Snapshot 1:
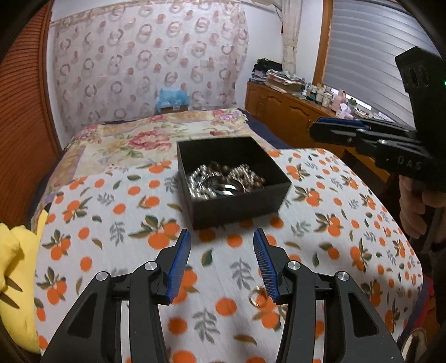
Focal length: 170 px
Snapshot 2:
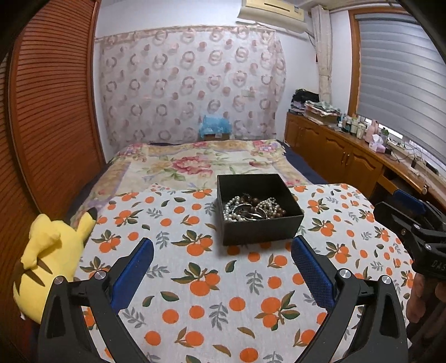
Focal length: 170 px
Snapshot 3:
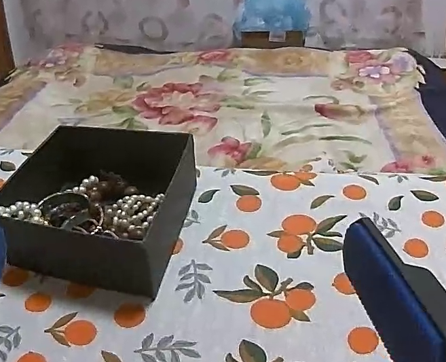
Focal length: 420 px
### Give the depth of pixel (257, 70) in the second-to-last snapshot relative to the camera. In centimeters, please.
169.7cm.

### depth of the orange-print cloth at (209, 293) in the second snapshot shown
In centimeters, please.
19.9cm.

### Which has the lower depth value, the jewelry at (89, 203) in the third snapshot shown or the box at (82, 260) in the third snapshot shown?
The box.

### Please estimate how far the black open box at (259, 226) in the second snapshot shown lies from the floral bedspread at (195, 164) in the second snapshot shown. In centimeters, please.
95.0cm.

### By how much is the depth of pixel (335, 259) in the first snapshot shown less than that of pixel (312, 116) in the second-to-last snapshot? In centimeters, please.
142.9cm.

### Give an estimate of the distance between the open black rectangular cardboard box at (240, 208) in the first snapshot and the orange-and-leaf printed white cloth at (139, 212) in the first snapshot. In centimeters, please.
13.7cm.

